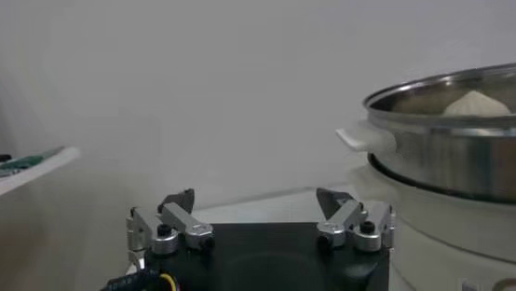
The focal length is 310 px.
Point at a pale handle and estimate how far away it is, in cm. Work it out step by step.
Location: (369, 139)
Opposite edges: (338, 136), (393, 136)
Size in the image = 393 - 338 = 55 px
Physical size ≈ 6.2 cm
Depth = focal length · physical size / size in the image = 310 · 6.2 / 55 = 34.9 cm
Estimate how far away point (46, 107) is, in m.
0.703
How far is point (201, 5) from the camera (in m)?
0.634
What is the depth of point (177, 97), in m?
0.676
